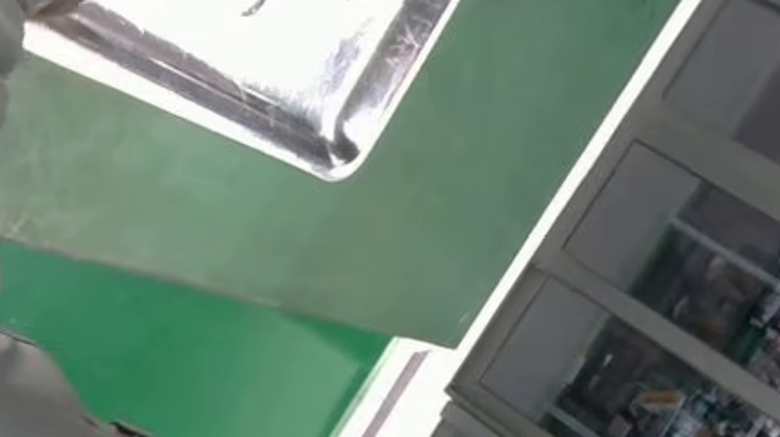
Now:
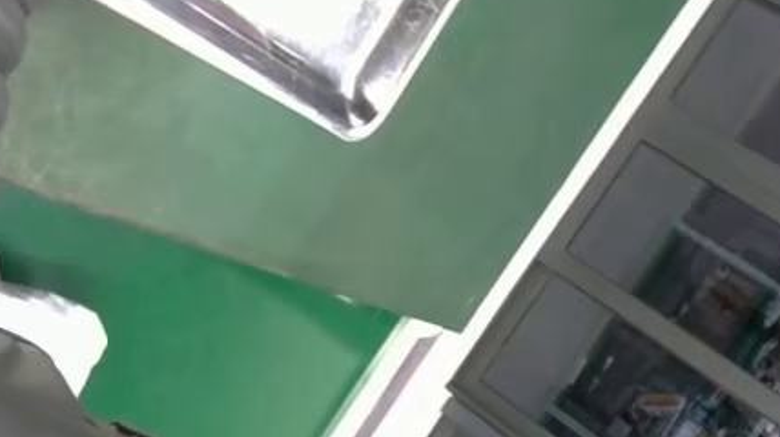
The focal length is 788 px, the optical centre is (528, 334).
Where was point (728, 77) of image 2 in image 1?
[719, 73]
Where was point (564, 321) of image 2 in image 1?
[561, 321]
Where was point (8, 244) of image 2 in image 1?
out of view
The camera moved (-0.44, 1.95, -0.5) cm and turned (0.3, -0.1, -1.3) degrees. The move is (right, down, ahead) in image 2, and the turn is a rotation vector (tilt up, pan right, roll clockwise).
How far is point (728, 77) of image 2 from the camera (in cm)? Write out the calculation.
Match in image 1: (719, 73)
Lens distortion: small
Corrected for the turn = (719, 73) rotated by (-0.3, 0.1, 1.3) degrees = (726, 82)
Disparity in y = 82 − 77 = 5 px, too small to triangulate
Estimated depth ≈ 286.4 cm
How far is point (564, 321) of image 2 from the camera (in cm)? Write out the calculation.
Match in image 1: (561, 321)
Lens distortion: small
Corrected for the turn = (561, 321) rotated by (-0.3, 0.1, 1.3) degrees = (563, 326)
Disparity in y = 326 − 321 = 5 px, too small to triangulate
Estimated depth ≈ 288.4 cm
